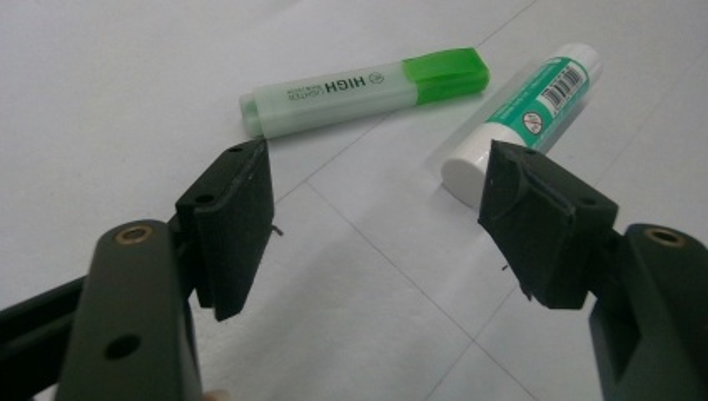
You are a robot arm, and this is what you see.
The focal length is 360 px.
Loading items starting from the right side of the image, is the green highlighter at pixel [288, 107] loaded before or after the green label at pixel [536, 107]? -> After
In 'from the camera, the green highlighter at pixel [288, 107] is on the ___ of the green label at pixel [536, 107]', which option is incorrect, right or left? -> Right
